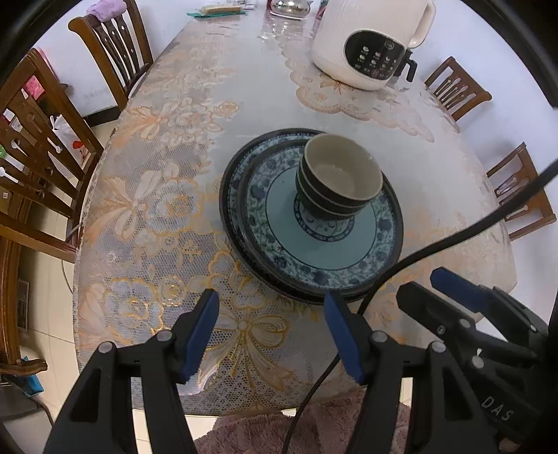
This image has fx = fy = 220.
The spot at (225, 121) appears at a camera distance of 22.0 centimetres.
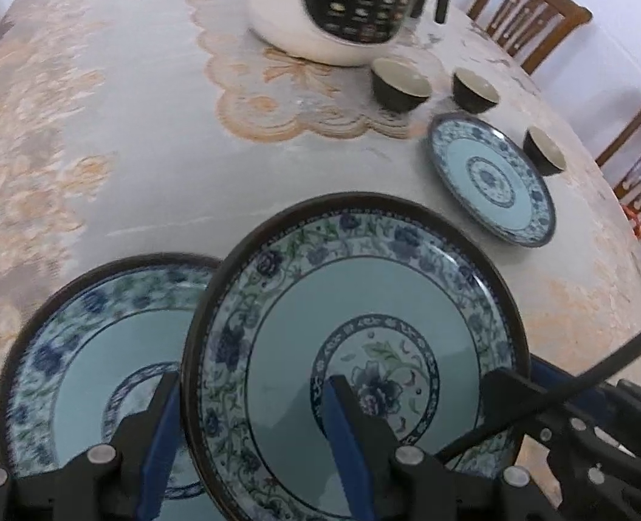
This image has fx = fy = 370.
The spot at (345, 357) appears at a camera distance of 13.5 centimetres.
